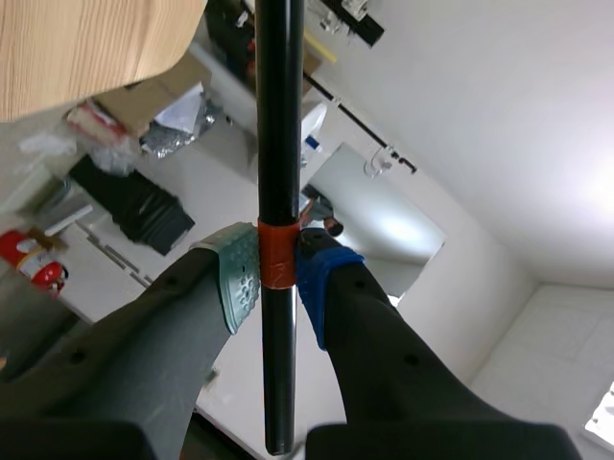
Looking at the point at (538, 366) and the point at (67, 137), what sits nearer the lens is the point at (67, 137).
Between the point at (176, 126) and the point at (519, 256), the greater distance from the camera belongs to the point at (519, 256).
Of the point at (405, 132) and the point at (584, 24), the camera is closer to the point at (584, 24).
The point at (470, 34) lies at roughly 4.4 ft from the camera.
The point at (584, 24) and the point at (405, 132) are 3.7 ft apart.
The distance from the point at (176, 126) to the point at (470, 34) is 4.4 ft.
